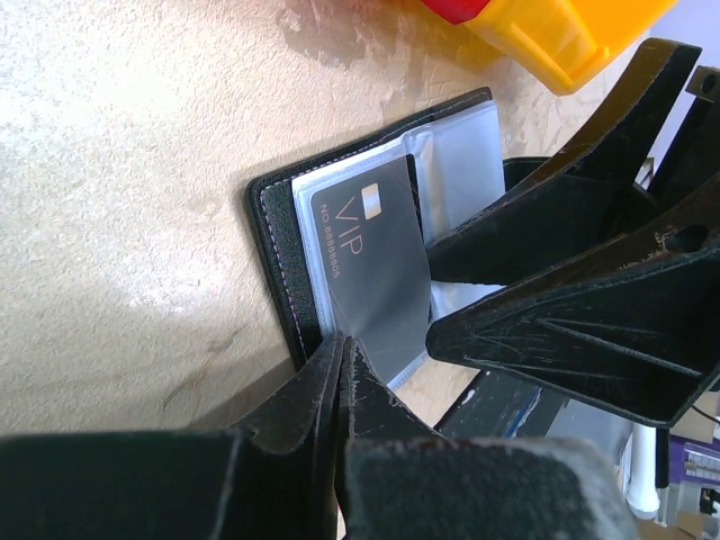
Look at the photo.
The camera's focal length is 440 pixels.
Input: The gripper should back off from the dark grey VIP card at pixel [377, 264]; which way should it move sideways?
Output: left
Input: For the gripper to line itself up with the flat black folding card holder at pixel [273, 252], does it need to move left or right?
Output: left
